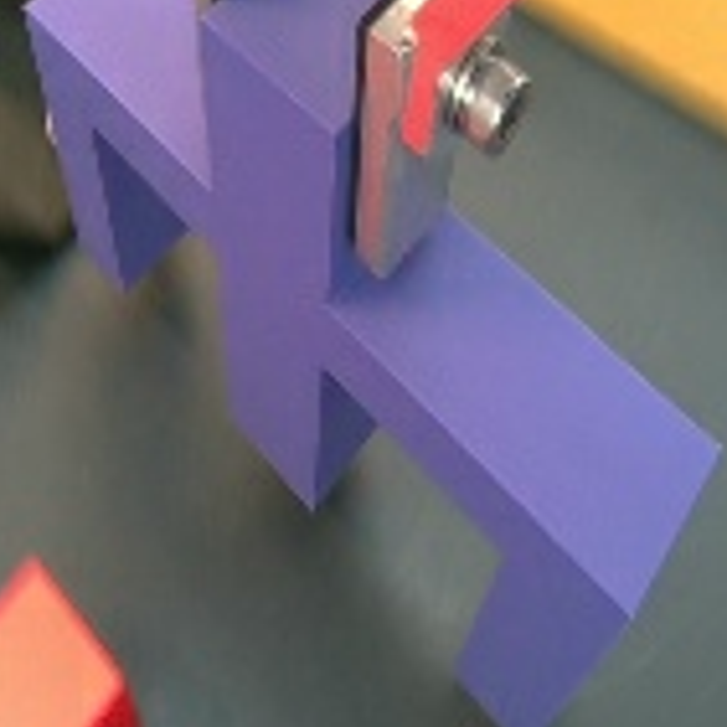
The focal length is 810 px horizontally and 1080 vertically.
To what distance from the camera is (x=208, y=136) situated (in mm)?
147

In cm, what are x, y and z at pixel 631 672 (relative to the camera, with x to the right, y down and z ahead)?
(6.7, 5.8, 21.4)

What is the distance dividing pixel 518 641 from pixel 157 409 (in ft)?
0.381

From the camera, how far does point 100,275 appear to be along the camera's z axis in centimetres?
24.7

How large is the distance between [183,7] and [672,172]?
0.181 metres

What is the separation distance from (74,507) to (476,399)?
12.4cm

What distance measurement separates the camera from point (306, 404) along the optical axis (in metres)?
0.175

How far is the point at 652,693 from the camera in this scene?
0.212 metres

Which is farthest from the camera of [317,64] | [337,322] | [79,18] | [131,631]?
[131,631]

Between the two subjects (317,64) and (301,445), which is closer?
(317,64)

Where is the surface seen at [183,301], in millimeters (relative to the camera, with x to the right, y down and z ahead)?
(-56, -14, 246)

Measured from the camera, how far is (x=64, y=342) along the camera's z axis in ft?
0.773

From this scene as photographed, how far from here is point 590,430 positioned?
14.4cm

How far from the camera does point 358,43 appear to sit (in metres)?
0.118

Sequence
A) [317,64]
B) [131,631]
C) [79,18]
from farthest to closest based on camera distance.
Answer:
[131,631], [79,18], [317,64]

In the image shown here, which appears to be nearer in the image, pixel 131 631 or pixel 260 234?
pixel 260 234

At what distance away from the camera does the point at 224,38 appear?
0.130 m

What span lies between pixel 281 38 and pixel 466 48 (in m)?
0.035

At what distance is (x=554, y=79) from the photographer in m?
0.299

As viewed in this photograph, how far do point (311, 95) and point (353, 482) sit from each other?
11.7cm

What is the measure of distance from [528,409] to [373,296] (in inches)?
1.24

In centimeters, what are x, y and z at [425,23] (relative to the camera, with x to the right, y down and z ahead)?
(0.8, -3.5, 11.1)
